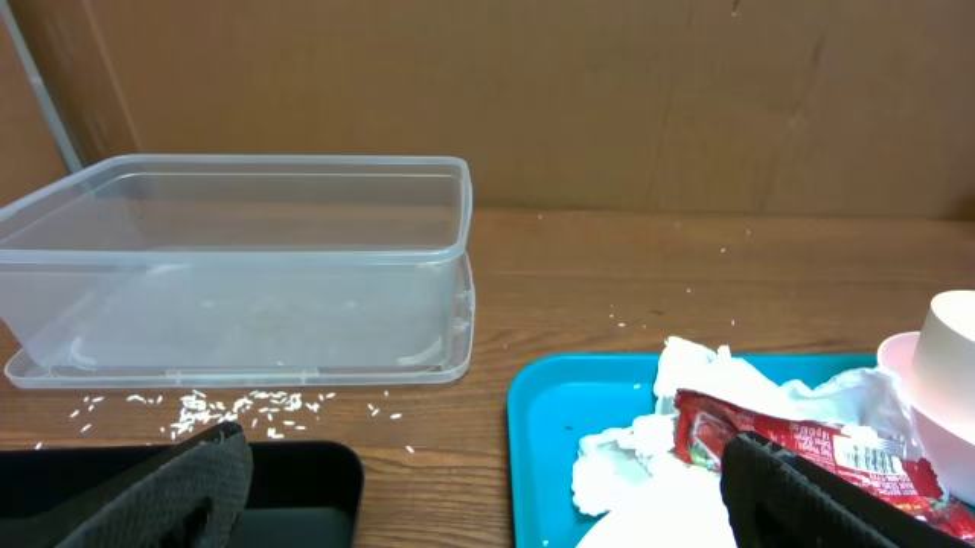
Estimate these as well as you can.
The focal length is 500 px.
the red wrapper left/right of gripper - Right
fingers to the red wrapper forward along the tool axis - 11.5 cm
